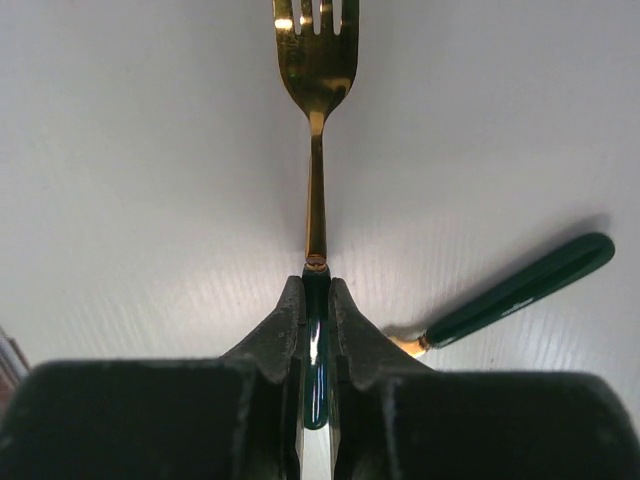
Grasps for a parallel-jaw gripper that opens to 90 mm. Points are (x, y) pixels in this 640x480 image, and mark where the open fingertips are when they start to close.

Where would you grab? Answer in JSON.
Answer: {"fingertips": [[493, 258], [526, 318]]}

